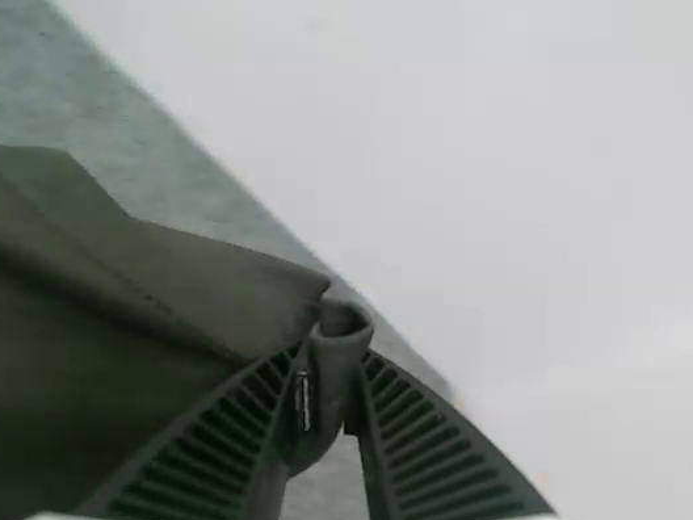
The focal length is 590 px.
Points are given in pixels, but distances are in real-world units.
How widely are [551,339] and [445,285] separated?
0.369ft

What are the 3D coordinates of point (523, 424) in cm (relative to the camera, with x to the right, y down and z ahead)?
(16.4, 15.2, 55.8)

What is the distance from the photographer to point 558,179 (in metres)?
0.416

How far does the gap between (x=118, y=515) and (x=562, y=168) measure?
38.9cm

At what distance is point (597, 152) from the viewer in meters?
0.398

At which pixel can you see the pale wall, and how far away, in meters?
[530,124], 0.391 meters

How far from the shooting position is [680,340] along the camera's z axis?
0.486 metres

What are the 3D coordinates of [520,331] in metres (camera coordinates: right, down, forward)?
(0.155, 0.064, 0.532)

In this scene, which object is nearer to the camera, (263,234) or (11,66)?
(11,66)

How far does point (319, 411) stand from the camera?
0.420ft

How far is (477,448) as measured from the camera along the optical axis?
96 millimetres

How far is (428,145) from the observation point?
16.12 inches

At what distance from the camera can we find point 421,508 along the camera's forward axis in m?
0.085

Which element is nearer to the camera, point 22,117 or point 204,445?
point 204,445

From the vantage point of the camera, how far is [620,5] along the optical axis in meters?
0.334

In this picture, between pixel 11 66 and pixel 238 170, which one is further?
pixel 238 170

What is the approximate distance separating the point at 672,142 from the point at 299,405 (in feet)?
1.160

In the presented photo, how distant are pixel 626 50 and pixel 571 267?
0.177 meters
